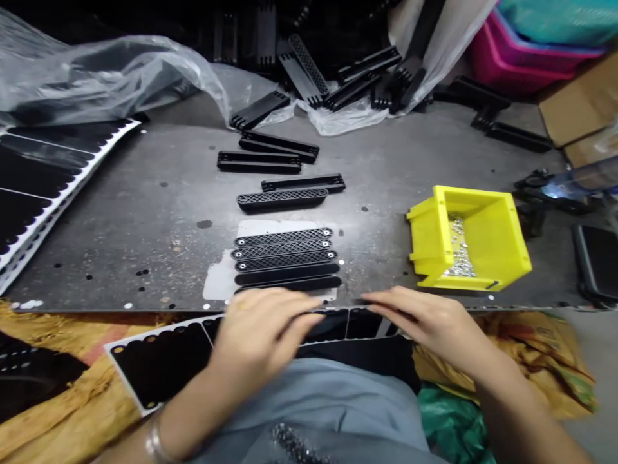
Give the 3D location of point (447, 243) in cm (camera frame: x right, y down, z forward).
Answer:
(17.1, 1.9, 26.1)

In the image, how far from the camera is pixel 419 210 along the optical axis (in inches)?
12.94

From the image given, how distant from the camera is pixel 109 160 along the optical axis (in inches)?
12.11

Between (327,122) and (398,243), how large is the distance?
0.32 meters

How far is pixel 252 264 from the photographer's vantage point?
0.846 feet

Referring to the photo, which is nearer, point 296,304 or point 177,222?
point 296,304

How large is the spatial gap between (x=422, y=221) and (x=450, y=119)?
349 mm

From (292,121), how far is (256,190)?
7.90 inches

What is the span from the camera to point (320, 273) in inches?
10.56

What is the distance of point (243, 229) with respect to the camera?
305 mm

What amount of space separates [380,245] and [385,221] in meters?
0.06

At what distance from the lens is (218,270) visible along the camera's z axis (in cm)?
28.1

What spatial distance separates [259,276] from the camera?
253 millimetres

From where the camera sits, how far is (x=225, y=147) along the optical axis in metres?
0.35

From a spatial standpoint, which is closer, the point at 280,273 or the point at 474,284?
the point at 280,273

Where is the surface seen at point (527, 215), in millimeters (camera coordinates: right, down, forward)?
(395, -38, 387)

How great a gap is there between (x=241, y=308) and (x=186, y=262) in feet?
0.49

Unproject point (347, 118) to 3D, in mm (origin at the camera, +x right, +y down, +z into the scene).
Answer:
(72, -287, 399)

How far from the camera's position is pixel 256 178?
341mm

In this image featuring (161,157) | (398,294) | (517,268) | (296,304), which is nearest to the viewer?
(296,304)

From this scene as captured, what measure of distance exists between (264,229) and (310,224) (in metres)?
0.07

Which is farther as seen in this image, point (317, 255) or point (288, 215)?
point (288, 215)

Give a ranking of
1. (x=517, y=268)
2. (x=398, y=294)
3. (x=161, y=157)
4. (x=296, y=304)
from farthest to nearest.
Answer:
1. (x=161, y=157)
2. (x=517, y=268)
3. (x=398, y=294)
4. (x=296, y=304)
